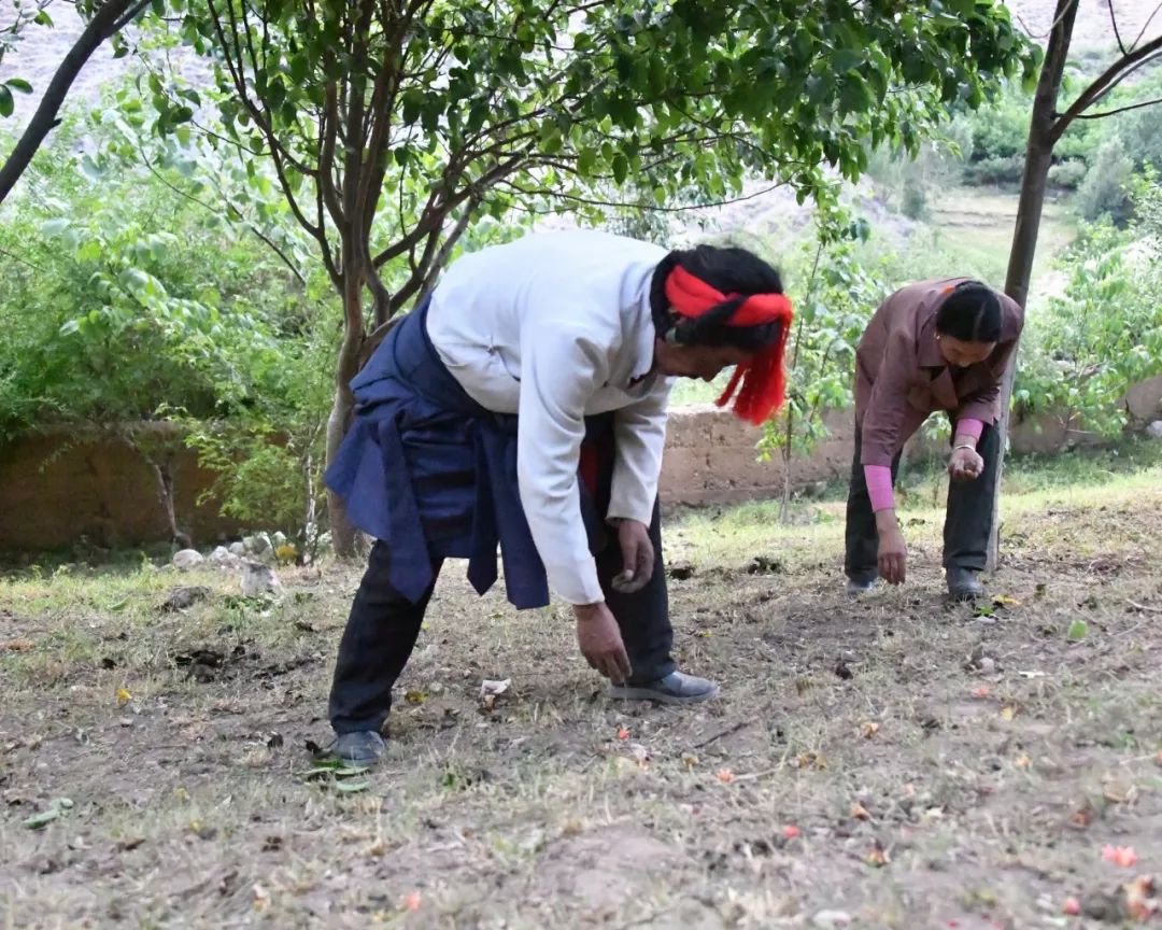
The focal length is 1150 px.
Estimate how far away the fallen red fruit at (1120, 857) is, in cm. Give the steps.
Edge pixels: (1101, 854), (1138, 858)
Real size: about 6.1 cm
Apparent size = sqrt((1138 - 1101)^2 + (858 - 854)^2) = 37 px
Depth = focal length * real size / apparent size = 1150 * 6.1 / 37 = 189.6 cm
